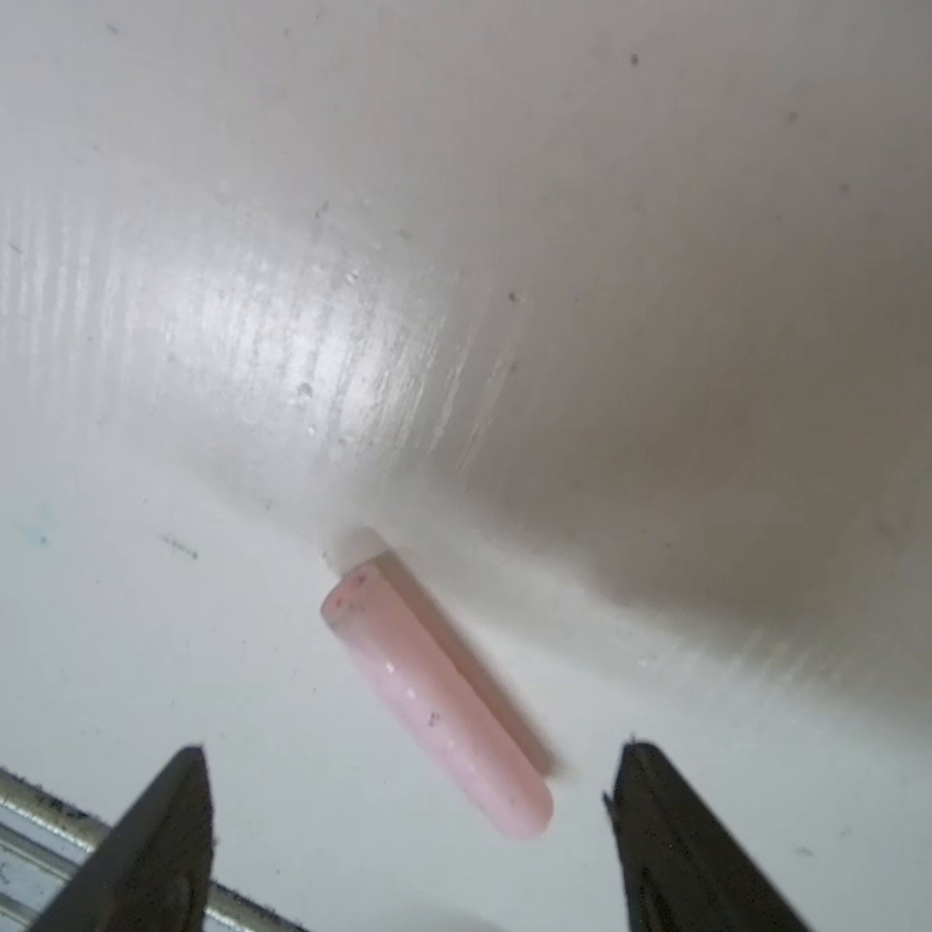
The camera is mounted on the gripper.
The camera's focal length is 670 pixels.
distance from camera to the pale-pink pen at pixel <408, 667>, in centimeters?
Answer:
About 11.8 cm.
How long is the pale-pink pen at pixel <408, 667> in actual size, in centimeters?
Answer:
close to 5.9 cm
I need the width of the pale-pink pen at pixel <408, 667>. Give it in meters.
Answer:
Probably around 0.013 m.
